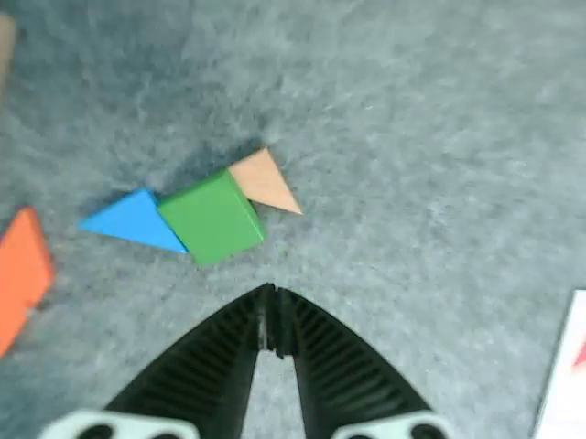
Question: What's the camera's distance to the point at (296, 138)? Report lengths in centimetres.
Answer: 19.2 centimetres or so.

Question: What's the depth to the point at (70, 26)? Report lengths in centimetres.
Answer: 17.2 centimetres, roughly.

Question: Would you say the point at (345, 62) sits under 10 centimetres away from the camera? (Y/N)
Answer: N.

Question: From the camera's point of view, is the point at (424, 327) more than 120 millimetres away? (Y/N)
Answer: Y.

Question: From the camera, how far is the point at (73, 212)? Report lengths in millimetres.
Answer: Roughly 187 millimetres.

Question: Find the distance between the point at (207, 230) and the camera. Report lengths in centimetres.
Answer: It's about 18.3 centimetres away.

